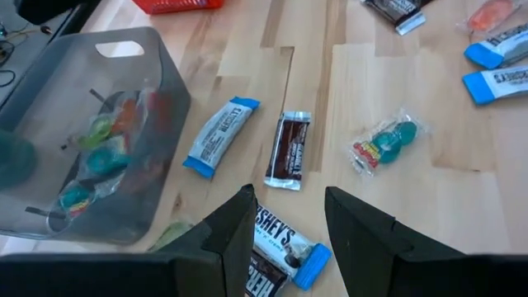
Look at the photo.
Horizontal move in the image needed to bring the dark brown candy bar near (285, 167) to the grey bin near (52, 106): left.
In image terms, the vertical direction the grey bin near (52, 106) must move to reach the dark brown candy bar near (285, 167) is down.
